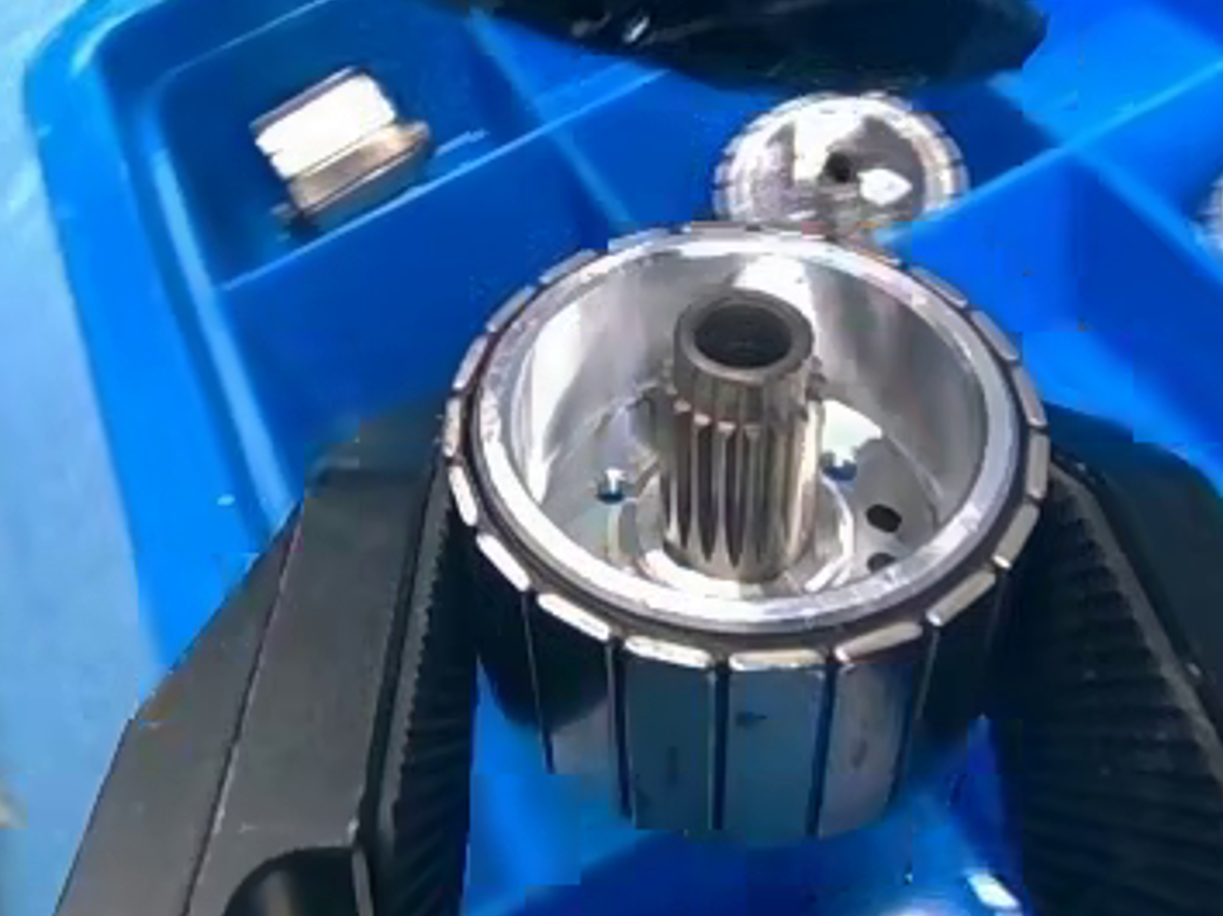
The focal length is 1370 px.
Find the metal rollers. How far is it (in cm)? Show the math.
Pixel: (741, 527)
Edge pixels: (635, 816), (809, 241)
Size in pixels = √((809 − 635)² + (816 − 241)²) = 601 px
True size ≈ 3.9 cm
Distance from the camera = focal length × true size / size in pixels = 1370 × 3.9 / 601 = 8.9 cm
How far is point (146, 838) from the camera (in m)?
0.06
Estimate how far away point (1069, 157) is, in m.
0.18
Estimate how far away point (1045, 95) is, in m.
0.22
